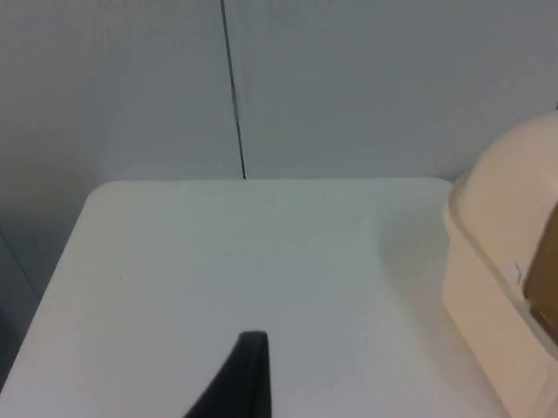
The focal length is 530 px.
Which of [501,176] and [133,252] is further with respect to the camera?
[133,252]

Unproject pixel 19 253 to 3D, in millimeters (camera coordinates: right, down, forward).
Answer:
(-430, 58, 884)

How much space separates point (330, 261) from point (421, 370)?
16.7 centimetres

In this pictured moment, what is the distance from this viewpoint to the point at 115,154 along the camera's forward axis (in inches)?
28.85

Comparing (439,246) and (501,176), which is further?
(439,246)

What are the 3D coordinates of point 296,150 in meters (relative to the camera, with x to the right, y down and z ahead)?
(0.018, -0.093, 0.720)

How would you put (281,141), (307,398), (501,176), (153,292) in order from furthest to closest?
(281,141) → (153,292) → (307,398) → (501,176)

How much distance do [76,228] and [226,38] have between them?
1.019 feet

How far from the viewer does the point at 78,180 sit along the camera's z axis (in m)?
0.768

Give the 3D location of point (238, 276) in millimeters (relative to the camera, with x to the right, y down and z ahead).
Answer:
(-51, 68, 626)

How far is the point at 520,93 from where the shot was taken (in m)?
0.651

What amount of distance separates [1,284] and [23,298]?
4.8 centimetres

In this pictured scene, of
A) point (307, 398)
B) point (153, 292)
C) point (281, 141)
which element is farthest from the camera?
point (281, 141)

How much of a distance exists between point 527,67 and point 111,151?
53.4 centimetres

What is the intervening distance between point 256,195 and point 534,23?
0.389m

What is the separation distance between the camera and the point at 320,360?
1.771 feet

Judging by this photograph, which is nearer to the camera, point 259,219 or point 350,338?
point 350,338

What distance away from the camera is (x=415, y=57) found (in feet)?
2.035

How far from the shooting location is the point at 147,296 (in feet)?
1.999

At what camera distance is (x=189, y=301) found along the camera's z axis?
0.601m

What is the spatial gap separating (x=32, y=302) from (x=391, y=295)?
688 millimetres

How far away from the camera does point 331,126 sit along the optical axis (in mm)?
691

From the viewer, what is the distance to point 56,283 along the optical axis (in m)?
0.629
